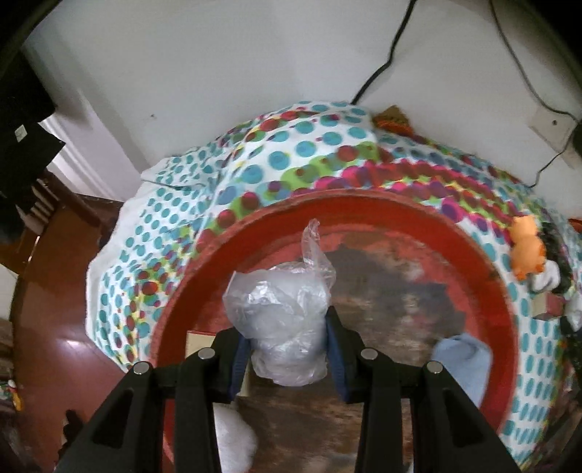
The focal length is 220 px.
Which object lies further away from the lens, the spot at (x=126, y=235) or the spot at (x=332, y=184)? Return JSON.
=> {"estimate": "spot at (x=126, y=235)"}
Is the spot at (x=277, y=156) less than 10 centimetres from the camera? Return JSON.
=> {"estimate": false}
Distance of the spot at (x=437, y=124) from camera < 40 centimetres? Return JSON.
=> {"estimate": true}
